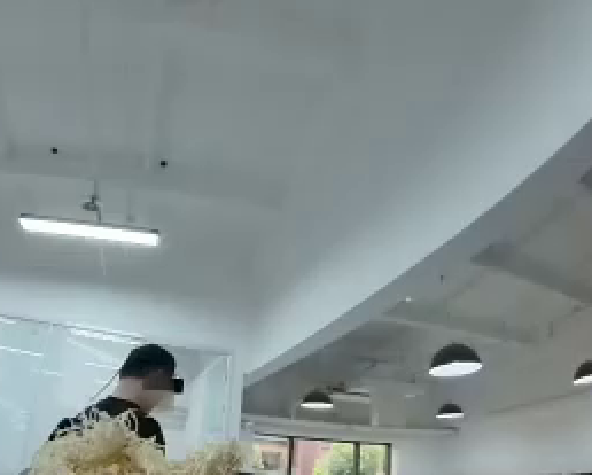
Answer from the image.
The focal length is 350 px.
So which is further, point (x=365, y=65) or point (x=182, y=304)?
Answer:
point (x=182, y=304)
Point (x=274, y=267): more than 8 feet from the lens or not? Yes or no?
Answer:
yes
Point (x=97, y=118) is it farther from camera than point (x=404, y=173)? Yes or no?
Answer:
yes
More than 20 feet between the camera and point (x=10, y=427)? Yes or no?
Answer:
no
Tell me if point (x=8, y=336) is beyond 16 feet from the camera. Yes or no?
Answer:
no
